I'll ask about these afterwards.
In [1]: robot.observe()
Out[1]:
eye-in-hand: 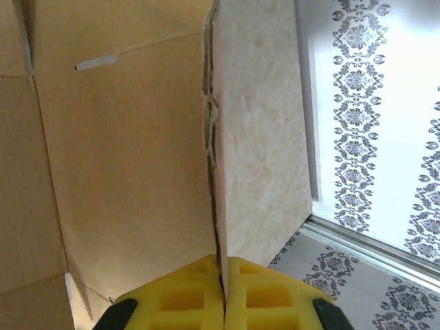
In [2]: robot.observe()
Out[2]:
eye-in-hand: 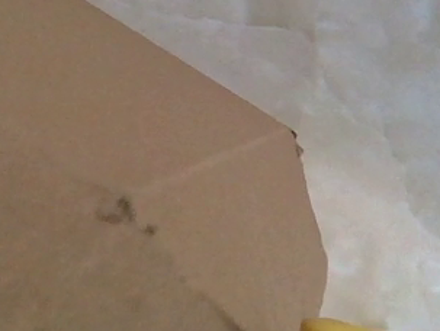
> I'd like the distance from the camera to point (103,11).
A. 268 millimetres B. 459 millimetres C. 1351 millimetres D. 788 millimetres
A
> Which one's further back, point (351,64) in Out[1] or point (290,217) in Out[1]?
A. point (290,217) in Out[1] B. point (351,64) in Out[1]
A
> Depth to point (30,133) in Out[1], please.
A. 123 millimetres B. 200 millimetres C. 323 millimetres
B
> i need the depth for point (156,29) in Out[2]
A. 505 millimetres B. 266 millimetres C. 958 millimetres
B
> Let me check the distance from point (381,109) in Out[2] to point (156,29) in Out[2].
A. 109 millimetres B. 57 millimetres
A
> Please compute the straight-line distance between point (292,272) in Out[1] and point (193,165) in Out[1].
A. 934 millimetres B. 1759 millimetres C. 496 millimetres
C
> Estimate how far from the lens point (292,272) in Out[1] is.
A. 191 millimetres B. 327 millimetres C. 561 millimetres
C
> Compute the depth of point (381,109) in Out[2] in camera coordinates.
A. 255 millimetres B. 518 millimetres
A
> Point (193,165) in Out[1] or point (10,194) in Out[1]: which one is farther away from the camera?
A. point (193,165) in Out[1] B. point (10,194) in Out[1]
B
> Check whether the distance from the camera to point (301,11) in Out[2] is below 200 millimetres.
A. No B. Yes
A
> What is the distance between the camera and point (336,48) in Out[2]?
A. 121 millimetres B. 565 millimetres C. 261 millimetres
C
